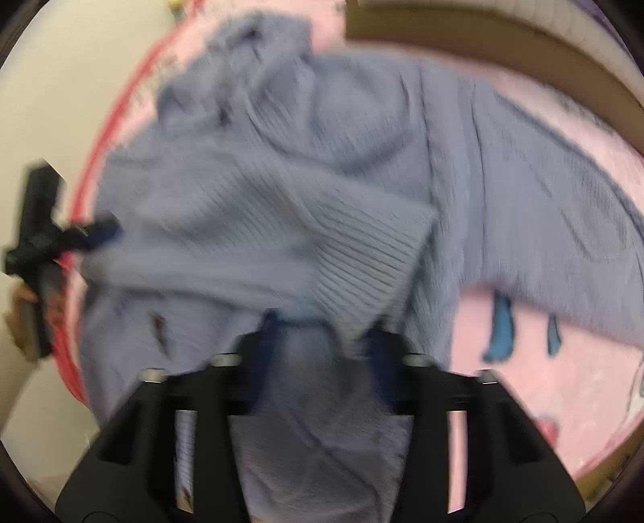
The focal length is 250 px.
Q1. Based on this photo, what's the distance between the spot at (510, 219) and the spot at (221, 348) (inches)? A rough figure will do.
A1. ~9 inches

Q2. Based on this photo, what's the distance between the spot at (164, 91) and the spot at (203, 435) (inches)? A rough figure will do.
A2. ~16 inches

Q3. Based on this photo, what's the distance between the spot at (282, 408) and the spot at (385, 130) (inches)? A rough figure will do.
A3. ~8 inches

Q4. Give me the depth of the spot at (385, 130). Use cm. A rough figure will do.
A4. ~16 centimetres

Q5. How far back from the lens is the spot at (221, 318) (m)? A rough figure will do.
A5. ~0.16 metres

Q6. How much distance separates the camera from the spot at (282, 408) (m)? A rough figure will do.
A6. ~0.14 metres

